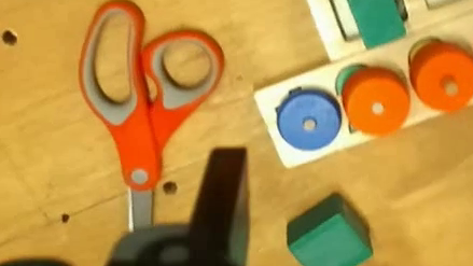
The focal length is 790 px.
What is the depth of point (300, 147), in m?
0.468
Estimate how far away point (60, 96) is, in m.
0.473
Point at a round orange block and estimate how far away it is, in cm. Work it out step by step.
Position in the image: (446, 75)
Opposite edges: (432, 108), (453, 45)
Size in pixels = √((453 - 432)² + (108 - 45)²) = 66 px
Real size ≈ 3.8 cm
Distance = focal length · real size / size in pixels = 790 · 3.8 / 66 = 45.5 cm
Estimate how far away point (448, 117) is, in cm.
48.3
